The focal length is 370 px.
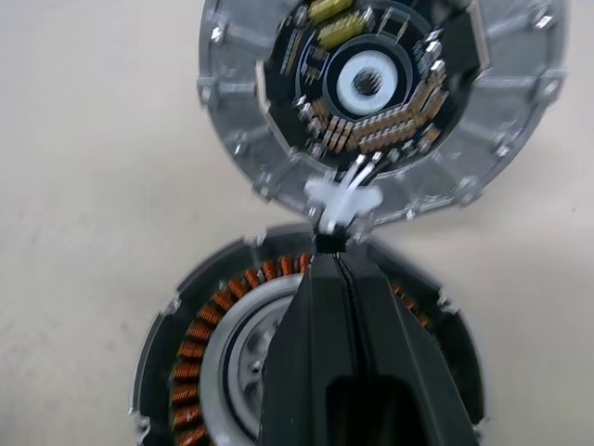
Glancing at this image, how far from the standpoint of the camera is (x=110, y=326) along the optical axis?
5.79 inches

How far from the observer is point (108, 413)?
12.7cm

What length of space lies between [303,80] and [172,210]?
10.3 cm

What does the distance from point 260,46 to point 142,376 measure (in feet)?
0.323

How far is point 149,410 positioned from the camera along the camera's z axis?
101 mm

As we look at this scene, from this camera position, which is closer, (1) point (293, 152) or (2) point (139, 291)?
(1) point (293, 152)

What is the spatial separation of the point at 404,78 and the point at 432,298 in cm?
6.5

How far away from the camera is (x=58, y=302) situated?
157 mm

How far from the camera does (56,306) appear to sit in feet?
0.511

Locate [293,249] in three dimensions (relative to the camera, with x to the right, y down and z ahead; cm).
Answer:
(0.0, 0.9, 13.3)

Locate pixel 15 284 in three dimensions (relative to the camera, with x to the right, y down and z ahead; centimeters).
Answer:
(-12.6, 2.7, 16.5)

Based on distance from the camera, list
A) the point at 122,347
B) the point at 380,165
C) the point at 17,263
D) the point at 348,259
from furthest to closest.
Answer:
the point at 17,263 → the point at 122,347 → the point at 380,165 → the point at 348,259

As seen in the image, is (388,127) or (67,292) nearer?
(388,127)

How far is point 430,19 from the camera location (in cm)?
9.3

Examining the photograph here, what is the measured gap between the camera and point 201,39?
0.100 meters

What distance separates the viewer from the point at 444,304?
0.108 metres

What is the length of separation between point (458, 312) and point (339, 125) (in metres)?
0.065

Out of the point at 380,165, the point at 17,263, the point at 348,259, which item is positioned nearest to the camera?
the point at 348,259

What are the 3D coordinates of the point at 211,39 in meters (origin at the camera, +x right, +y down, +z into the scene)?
(-0.022, -0.051, 0.100)

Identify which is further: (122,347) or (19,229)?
(19,229)

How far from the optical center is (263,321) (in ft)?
0.375

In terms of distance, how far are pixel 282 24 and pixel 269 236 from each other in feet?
0.218

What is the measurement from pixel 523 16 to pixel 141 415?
0.139 metres
